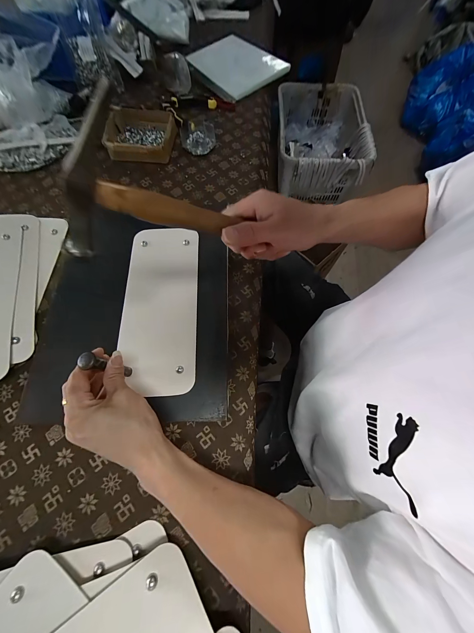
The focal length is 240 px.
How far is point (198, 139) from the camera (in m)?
0.542
